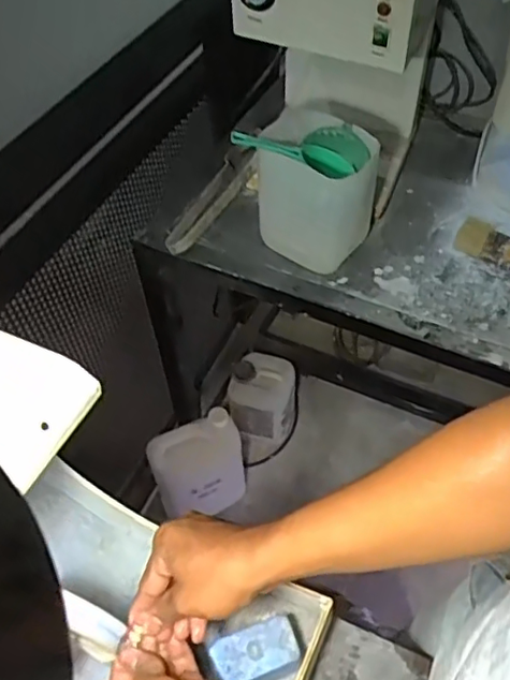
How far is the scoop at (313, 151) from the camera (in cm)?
90.7
